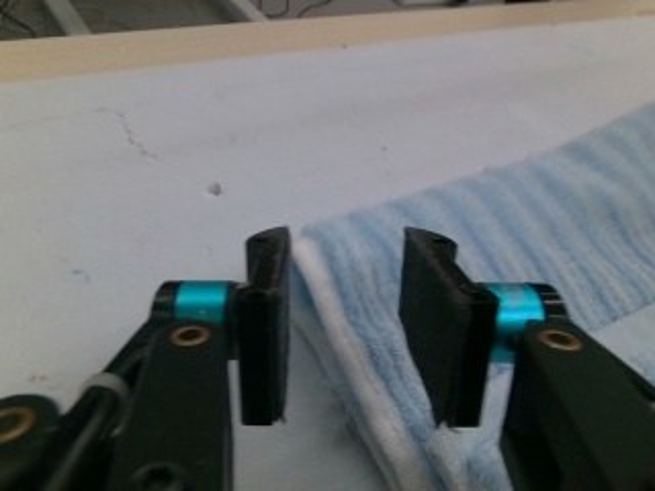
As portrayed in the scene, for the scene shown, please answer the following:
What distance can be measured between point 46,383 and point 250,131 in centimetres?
13.2

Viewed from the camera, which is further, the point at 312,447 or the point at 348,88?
the point at 348,88

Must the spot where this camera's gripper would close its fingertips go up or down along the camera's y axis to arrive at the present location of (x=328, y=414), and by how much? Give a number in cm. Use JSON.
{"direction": "down", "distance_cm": 4.1}

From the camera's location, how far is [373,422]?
107mm

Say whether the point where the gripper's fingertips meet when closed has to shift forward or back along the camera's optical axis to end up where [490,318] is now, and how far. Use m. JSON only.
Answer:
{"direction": "back", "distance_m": 0.038}

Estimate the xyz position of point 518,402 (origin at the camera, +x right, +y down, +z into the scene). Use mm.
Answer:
(30, 25, 71)

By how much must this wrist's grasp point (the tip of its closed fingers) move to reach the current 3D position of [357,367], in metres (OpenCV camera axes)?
(0.004, 0.024, 0.001)

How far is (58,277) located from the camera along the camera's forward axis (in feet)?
0.45

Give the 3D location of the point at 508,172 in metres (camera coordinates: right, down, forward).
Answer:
(0.081, -0.033, 0.205)

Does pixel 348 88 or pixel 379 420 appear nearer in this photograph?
pixel 379 420

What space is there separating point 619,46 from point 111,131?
38.5 centimetres

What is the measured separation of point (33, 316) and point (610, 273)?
208mm

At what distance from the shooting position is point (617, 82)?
1.038 feet

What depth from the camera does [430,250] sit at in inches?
3.63

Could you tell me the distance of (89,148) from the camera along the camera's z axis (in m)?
0.17

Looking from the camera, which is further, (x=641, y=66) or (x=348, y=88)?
(x=641, y=66)

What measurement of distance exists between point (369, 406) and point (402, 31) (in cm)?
27.3

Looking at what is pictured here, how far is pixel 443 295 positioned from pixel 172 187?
4.92 inches

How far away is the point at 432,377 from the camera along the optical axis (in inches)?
3.34

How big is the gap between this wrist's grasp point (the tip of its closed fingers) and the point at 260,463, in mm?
54

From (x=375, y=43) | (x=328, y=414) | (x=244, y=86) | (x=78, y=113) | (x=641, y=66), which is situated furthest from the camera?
(x=641, y=66)

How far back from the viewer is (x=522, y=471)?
2.74 inches

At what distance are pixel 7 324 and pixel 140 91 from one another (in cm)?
12.7

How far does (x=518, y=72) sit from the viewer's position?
0.30m

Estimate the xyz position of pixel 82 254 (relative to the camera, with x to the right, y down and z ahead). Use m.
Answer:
(-0.082, 0.003, 0.144)

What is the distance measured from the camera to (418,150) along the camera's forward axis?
0.721ft

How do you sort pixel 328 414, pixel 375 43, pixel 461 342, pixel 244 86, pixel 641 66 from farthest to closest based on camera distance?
pixel 641 66, pixel 375 43, pixel 244 86, pixel 328 414, pixel 461 342
